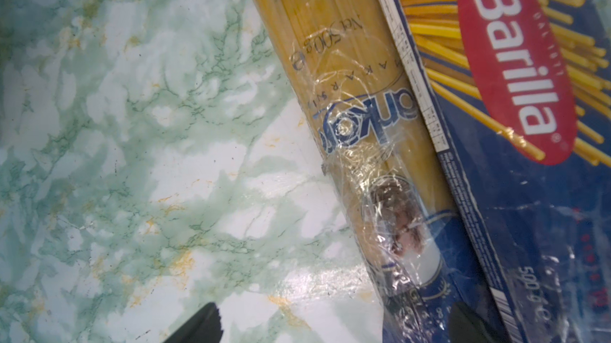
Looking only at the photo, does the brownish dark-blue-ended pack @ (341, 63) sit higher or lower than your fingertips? In the photo, the brownish dark-blue-ended pack @ (341, 63) appears higher than the fingertips.
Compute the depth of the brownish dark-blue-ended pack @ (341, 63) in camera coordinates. About 5 inches from the camera.
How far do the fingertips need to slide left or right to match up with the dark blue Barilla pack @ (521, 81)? For the dark blue Barilla pack @ (521, 81): 3 inches to the right.
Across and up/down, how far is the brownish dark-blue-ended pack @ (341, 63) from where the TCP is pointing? Move 0 inches to the right and 3 inches up to align with the brownish dark-blue-ended pack @ (341, 63).
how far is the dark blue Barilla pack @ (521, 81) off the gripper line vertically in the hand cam 3 inches up relative to the gripper axis.
